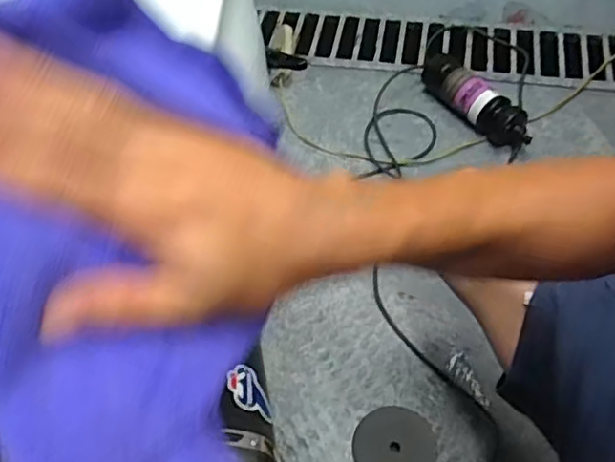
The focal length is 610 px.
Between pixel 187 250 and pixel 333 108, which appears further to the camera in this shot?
pixel 333 108

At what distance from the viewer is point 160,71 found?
0.976 feet

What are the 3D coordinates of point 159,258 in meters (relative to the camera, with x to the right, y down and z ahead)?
(-0.066, 0.012, 0.272)

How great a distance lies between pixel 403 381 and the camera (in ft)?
3.162

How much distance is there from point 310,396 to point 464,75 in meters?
0.747

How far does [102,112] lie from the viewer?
0.275 meters

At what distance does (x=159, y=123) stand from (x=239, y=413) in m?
0.371

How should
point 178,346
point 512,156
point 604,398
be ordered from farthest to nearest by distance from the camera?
point 512,156 → point 604,398 → point 178,346

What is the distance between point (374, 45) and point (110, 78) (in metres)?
1.288

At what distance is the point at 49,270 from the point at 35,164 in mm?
44

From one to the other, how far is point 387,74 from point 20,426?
4.142 ft

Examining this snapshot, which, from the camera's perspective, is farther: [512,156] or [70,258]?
[512,156]

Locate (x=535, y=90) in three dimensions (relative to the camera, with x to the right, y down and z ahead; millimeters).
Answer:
(504, -312, 1349)

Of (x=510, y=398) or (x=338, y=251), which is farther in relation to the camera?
(x=510, y=398)

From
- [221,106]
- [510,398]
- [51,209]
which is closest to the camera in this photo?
[51,209]

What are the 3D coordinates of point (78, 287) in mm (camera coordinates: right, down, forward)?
(-96, 24, 257)

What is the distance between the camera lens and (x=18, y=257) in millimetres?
244

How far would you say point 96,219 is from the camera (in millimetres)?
261

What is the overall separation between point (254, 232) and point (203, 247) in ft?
0.082

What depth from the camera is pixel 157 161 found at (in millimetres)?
281

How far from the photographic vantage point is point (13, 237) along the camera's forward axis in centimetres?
24.3

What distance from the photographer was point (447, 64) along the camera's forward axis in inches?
50.83

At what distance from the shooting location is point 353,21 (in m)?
1.493
